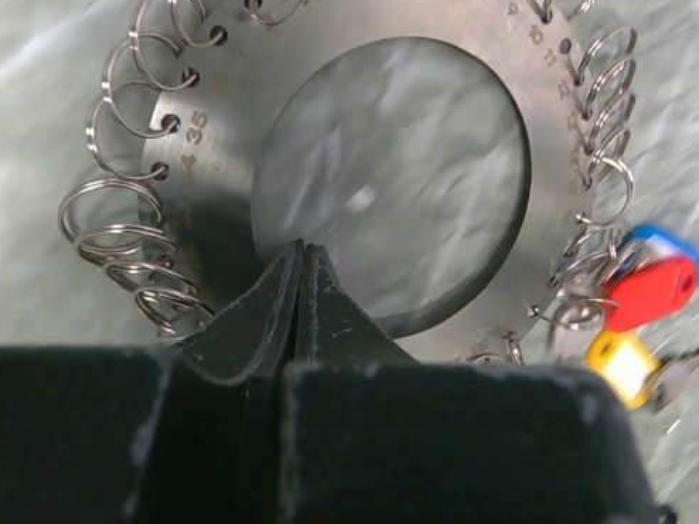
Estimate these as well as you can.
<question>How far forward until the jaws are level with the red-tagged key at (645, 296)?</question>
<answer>1.6 cm</answer>
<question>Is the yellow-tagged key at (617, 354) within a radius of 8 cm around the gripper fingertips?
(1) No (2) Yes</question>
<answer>1</answer>
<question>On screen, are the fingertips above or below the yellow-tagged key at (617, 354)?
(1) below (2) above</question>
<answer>2</answer>
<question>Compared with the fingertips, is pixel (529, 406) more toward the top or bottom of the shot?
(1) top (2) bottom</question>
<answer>2</answer>
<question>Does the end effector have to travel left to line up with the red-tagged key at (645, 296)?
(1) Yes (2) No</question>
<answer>2</answer>
